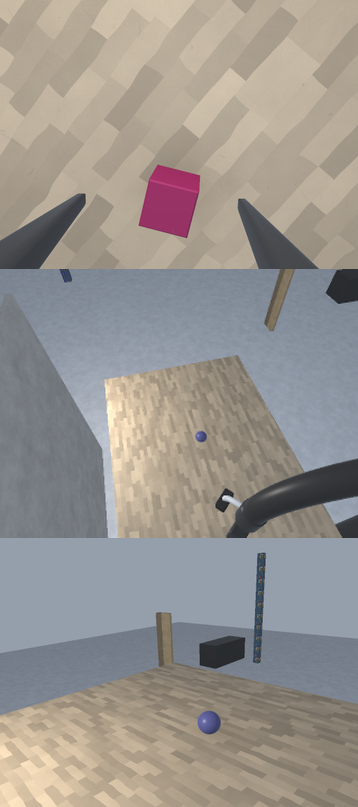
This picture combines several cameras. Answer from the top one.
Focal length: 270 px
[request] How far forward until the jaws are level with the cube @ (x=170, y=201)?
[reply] Approx. 13 millimeters.
